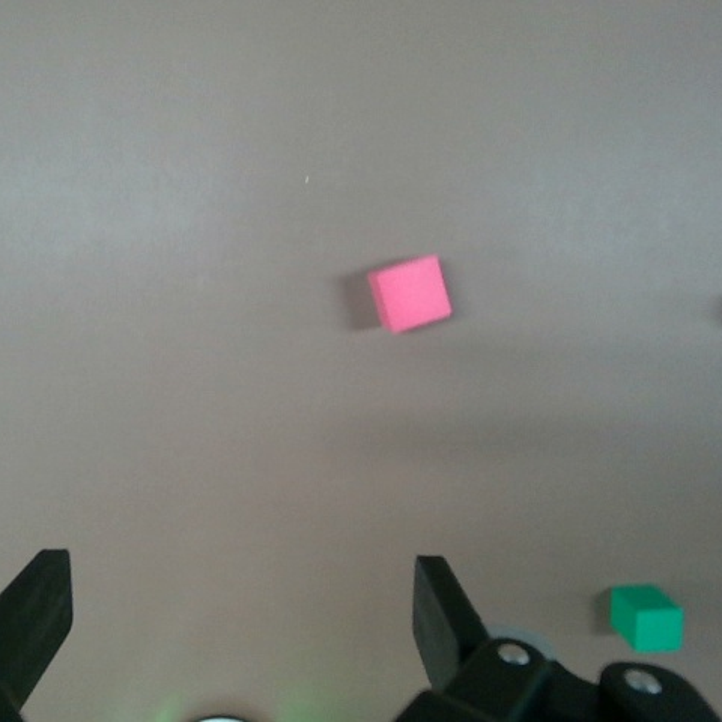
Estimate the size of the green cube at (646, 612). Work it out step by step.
Actual span ≈ 7.0 cm
Endpoints: (646, 585), (646, 652)
Span in the image = 652 - 585 = 67 px
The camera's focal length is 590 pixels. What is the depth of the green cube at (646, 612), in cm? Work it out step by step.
Distance from the camera = focal length · actual span / span in the image = 590 · 7.0 / 67 = 61.6 cm
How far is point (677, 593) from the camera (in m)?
0.670
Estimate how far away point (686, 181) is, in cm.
58.9
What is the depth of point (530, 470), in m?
0.646
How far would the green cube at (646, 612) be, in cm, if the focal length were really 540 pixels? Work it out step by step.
Distance from the camera = focal length · actual span / span in the image = 540 · 7.0 / 67 = 56.4 cm
